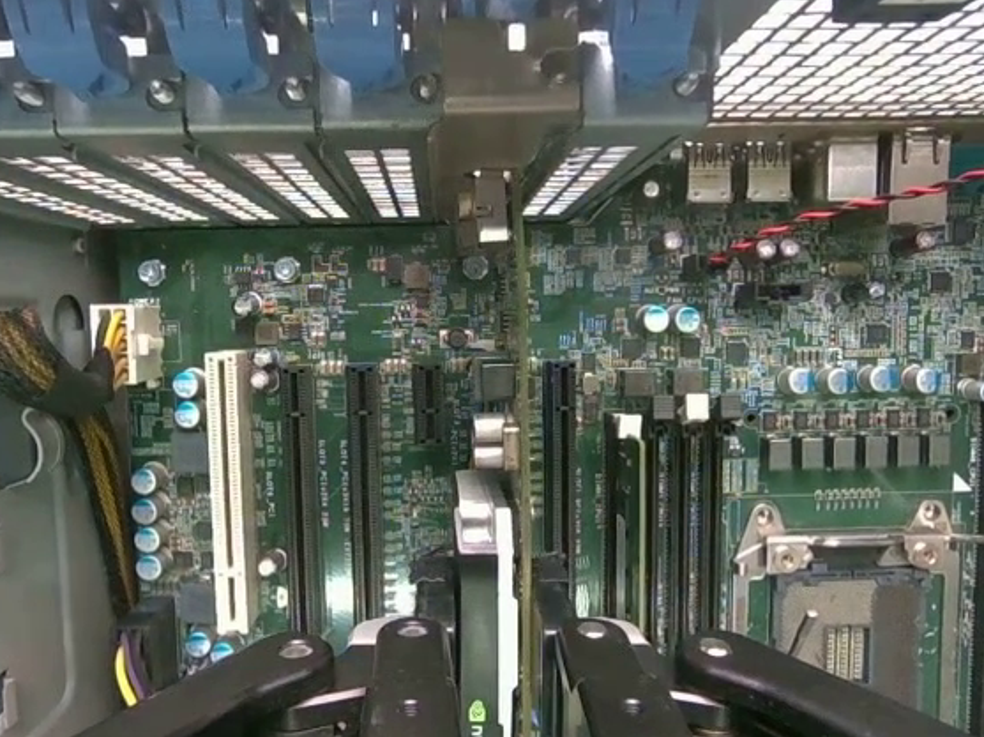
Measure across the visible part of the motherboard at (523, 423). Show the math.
Real size ≈ 27.6 cm
Edge pixels: (127, 395), (977, 455)
Size in the image = sqrt((977 - 127)^2 + (455 - 395)^2) = 852 px
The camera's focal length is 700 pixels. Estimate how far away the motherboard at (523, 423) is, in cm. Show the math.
Distance = focal length * real size / size in the image = 700 * 27.6 / 852 = 22.7 cm
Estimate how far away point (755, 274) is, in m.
0.218
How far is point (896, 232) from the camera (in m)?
0.219
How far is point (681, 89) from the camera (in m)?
0.109
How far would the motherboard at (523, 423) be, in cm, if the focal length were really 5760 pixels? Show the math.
Distance = focal length * real size / size in the image = 5760 * 27.6 / 852 = 186.6 cm
